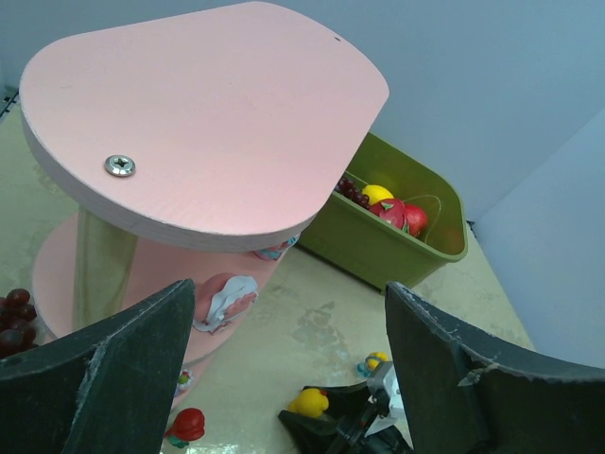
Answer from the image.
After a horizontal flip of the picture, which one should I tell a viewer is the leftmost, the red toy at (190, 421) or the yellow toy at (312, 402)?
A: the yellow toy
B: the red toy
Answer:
A
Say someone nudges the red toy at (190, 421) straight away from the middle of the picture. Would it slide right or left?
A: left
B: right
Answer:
A
